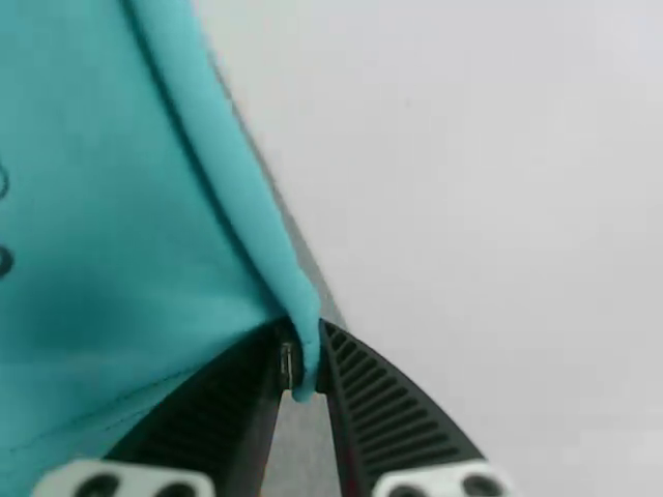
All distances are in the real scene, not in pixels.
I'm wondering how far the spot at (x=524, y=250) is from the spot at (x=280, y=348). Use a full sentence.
The 3D distance between the spot at (x=280, y=348) and the spot at (x=524, y=250) comes to 0.302 metres.
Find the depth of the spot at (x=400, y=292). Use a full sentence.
The distance from the camera to the spot at (x=400, y=292) is 0.415 metres.
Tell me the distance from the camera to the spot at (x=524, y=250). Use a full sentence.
In this image, the depth of the spot at (x=524, y=250) is roughly 0.373 metres.
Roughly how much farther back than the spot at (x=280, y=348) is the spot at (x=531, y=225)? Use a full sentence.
Subtracting the depth of the spot at (x=280, y=348) from that of the spot at (x=531, y=225) gives 0.246 metres.
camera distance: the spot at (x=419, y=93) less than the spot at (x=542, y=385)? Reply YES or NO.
YES
